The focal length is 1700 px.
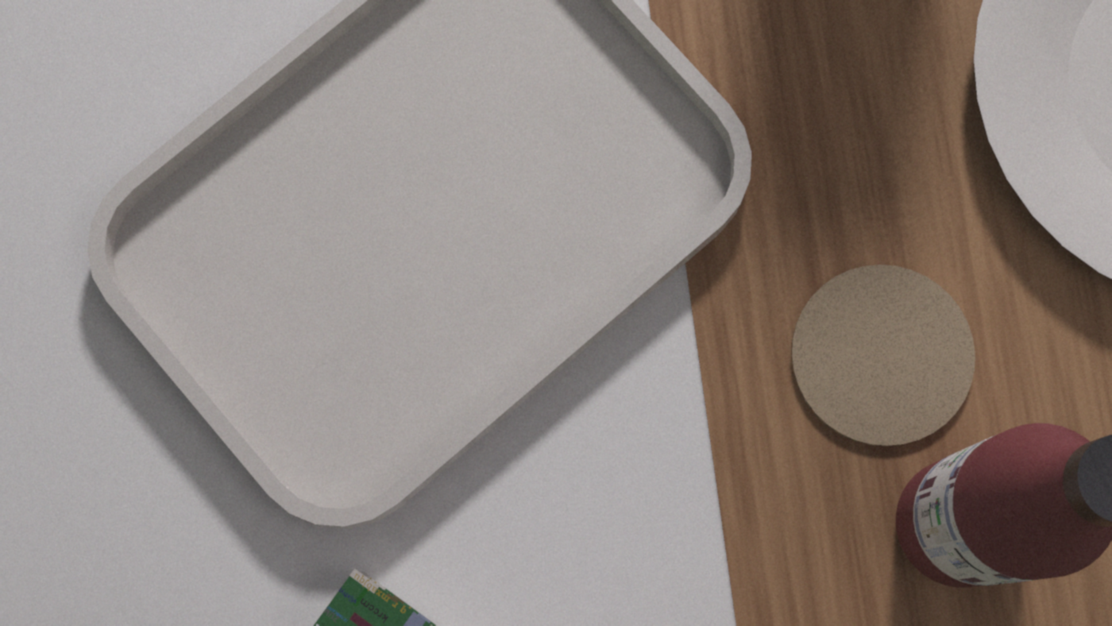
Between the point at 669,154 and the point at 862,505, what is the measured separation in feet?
0.626

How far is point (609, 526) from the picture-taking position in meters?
0.796

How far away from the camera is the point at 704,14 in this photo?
842 millimetres

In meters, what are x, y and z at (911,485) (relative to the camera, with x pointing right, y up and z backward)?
(0.163, -0.079, -0.783)

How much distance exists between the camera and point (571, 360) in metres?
0.808

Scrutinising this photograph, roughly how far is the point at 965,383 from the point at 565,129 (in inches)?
8.91

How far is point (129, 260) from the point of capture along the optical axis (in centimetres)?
81.5

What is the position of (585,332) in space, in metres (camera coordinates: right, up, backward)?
(0.014, -0.009, -0.793)

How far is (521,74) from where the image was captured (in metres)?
0.833

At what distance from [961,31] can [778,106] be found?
9.9 cm

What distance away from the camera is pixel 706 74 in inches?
32.92

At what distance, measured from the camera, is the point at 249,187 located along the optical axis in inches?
32.36

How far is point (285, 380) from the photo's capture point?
0.805 m

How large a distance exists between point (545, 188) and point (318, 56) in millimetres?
129
